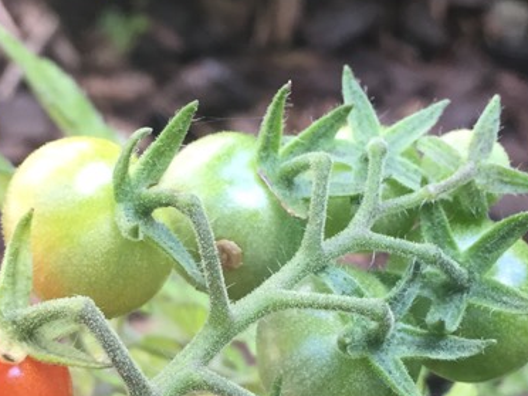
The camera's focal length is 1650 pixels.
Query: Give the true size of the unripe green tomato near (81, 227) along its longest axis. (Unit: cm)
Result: 2.4 centimetres.
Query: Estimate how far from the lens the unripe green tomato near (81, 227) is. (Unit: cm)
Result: 21.1 centimetres.
